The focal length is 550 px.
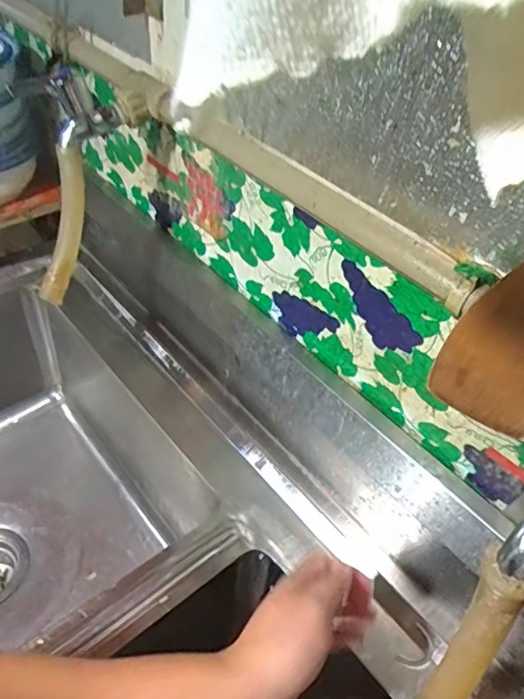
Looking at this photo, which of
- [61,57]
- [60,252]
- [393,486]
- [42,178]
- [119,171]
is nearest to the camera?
[393,486]

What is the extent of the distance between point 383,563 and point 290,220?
1.102 feet

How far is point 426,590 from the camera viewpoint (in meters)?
0.51

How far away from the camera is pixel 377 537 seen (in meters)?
0.53

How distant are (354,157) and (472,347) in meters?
0.17

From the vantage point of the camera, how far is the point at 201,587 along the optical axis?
506 millimetres

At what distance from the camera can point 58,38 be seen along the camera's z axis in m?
0.63

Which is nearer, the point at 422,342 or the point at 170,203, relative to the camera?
the point at 422,342

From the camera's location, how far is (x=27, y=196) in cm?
85.0

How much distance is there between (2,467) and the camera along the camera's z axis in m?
0.83

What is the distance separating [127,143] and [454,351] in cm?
52.0

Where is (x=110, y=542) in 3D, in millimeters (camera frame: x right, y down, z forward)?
(-203, 259, 732)

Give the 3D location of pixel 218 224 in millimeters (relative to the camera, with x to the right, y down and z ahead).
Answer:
(-48, -138, 606)

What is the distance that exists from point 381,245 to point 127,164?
1.490 ft

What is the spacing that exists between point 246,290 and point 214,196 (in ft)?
0.35

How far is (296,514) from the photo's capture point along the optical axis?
554 mm

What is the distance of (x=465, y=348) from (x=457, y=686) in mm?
216

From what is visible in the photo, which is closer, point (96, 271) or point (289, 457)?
point (289, 457)

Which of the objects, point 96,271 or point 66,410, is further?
point 66,410

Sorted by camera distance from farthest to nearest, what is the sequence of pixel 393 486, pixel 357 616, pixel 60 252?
pixel 60 252 > pixel 393 486 > pixel 357 616

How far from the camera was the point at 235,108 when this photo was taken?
0.50m

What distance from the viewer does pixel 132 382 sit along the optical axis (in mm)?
1046

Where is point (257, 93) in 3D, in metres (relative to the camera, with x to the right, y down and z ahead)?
(-0.004, -0.218, 0.466)
